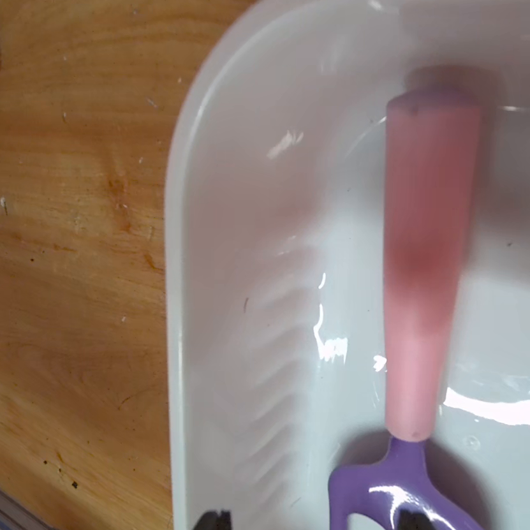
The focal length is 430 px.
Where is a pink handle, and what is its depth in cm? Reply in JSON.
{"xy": [432, 117], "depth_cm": 10.9}
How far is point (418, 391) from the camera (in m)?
0.142
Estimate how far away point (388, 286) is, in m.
0.132
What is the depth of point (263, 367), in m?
0.155
